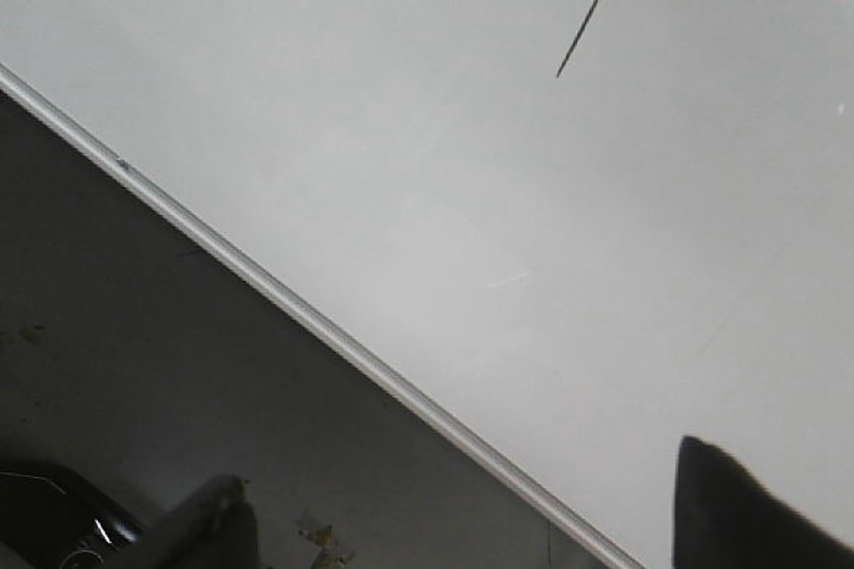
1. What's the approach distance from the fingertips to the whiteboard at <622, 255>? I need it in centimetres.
~25.3cm
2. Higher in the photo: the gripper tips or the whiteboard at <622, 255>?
the whiteboard at <622, 255>
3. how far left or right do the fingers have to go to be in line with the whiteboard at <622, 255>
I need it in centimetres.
right 7.9cm
